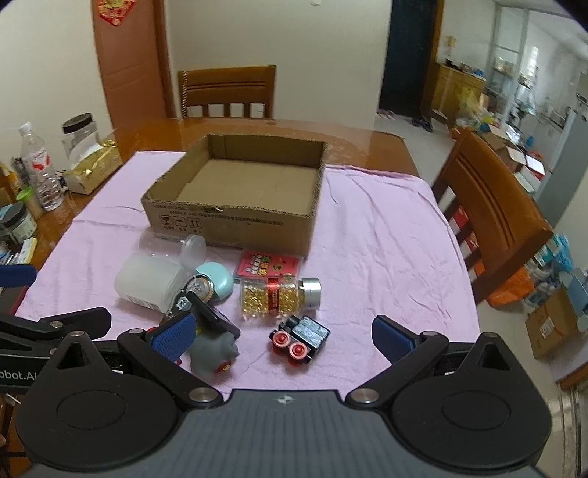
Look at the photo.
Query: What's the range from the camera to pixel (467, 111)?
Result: approx. 265.4 cm
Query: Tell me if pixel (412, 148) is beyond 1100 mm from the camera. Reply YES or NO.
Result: YES
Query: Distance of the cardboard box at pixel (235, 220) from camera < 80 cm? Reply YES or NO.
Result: YES
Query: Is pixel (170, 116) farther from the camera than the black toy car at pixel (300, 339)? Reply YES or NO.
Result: YES
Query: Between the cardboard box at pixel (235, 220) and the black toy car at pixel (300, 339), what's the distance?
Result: approx. 17.3 cm
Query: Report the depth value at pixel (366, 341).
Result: approx. 30.1 cm
